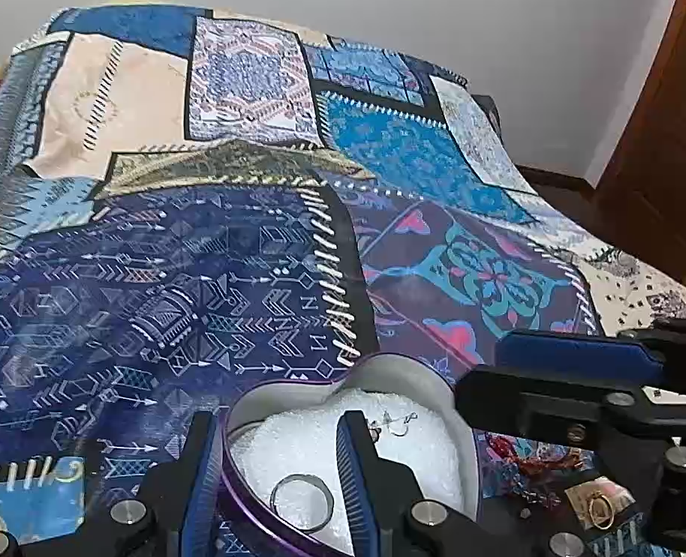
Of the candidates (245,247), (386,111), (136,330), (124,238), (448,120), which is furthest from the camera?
(448,120)

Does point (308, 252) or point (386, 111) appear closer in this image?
point (308, 252)

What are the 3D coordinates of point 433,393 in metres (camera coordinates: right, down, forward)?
(0.039, 0.048, 0.187)

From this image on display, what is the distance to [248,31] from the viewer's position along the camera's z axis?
0.637 m

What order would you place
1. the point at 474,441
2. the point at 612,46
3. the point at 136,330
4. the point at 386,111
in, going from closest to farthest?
the point at 474,441
the point at 136,330
the point at 386,111
the point at 612,46

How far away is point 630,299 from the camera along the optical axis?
349 millimetres

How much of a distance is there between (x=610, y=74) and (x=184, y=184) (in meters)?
2.152

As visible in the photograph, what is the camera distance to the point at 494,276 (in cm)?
28.9

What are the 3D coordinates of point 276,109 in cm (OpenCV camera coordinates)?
(-7.9, -21.5, 55.4)

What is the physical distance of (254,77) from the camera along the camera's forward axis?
22.84 inches

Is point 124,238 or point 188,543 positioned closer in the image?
point 188,543

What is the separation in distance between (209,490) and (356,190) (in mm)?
255

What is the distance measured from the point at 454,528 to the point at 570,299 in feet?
0.917

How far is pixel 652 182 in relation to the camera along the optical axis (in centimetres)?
168.6

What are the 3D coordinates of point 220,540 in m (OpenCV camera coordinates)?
(-0.041, 0.091, 0.138)

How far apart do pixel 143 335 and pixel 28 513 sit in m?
0.094

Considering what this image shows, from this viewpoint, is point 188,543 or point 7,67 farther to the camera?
point 7,67

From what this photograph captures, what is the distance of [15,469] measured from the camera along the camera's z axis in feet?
0.473

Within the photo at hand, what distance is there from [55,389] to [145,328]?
4.9cm

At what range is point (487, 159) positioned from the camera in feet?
2.234

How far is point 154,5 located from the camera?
23.13 inches

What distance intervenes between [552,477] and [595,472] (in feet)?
0.125

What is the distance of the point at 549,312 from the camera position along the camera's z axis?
28.9 centimetres
